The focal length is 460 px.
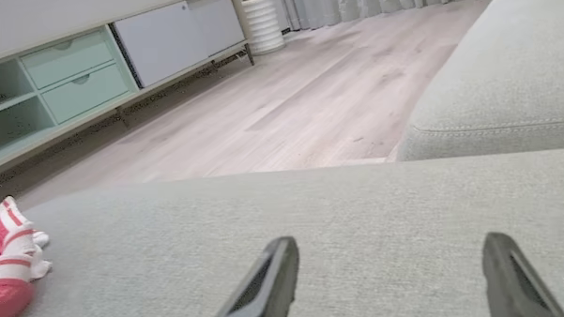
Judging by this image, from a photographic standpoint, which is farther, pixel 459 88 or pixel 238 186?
pixel 459 88

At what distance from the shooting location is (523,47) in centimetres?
59.4

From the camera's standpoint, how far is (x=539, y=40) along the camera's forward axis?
0.591 meters

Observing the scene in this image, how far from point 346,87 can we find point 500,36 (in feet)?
4.560

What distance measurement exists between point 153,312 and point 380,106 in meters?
1.515

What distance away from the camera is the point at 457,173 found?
1.044 feet

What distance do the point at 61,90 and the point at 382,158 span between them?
59.44 inches

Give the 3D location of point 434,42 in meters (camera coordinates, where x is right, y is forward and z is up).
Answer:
(0.780, 2.361, 0.603)

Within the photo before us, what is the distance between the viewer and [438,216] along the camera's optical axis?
0.267 meters

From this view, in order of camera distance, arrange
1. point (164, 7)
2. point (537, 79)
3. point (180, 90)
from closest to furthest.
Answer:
point (537, 79) → point (164, 7) → point (180, 90)

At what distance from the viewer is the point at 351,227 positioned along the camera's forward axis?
28.8 centimetres

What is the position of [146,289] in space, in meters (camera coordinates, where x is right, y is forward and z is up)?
(-0.082, 0.302, -0.082)

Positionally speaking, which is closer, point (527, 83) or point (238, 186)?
point (238, 186)

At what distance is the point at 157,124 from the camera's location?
8.167ft

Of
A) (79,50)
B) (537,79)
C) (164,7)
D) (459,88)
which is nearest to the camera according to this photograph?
(537,79)

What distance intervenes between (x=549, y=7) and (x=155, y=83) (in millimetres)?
2118

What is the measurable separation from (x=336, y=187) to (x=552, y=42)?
1.355 ft

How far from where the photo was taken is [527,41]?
606 millimetres

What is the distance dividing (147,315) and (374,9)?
3.770 metres

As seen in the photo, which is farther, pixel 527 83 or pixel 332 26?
pixel 332 26

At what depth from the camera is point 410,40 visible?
255.7 centimetres

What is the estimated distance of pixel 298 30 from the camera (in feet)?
13.324

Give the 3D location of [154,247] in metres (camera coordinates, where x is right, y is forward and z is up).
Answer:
(-0.091, 0.359, -0.066)
